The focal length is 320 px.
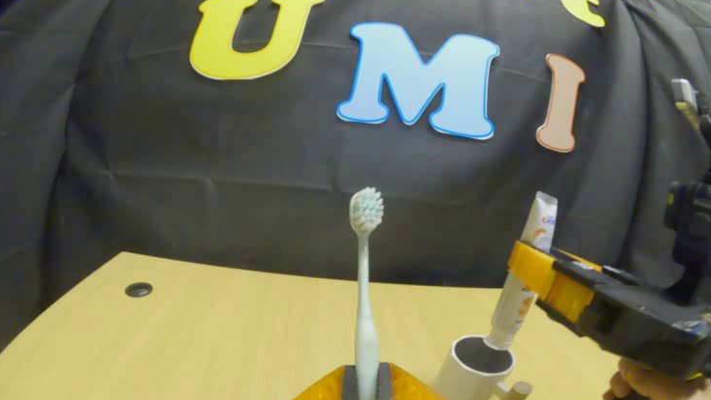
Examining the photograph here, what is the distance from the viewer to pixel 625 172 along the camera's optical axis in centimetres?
77.1

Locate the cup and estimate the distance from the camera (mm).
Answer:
[474, 373], 267 mm

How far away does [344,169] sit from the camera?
78.5 centimetres

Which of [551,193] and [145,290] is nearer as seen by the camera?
[145,290]

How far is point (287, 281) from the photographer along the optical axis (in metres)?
0.633

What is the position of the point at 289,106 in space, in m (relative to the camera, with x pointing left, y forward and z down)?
(0.170, 0.758, -0.278)

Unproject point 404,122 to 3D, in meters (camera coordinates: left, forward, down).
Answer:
(-0.123, 0.770, -0.230)

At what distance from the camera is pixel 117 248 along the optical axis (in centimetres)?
81.3

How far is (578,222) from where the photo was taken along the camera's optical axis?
31.78 inches

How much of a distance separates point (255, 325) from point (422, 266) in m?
0.519

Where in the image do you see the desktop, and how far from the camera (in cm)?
(183, 346), 36.1 cm

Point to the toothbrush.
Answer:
(365, 290)

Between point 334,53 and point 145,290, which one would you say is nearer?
point 145,290

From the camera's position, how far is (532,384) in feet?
1.157

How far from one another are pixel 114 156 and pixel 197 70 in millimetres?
404

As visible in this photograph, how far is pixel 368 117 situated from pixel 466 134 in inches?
10.31

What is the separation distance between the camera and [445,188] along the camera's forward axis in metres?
0.795

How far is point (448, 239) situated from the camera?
0.818m

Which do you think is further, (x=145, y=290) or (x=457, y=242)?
(x=457, y=242)

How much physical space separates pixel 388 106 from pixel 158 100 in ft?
2.168
